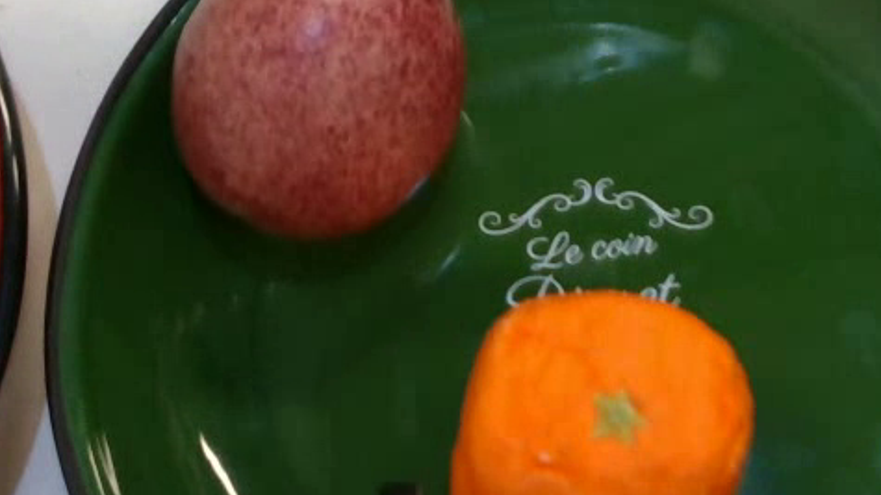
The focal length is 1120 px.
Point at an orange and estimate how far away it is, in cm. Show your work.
Pixel: (605, 419)
Edges: (462, 410), (738, 486)
Apparent size = sqrt((738 - 462)^2 + (486 - 410)^2) = 286 px
True size ≈ 5.2 cm
Depth = focal length * true size / apparent size = 1120 * 5.2 / 286 = 20.4 cm
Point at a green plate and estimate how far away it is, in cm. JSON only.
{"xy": [759, 88], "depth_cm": 26.5}
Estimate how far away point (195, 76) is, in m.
0.226
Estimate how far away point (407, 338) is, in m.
0.258
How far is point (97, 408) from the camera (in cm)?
23.4
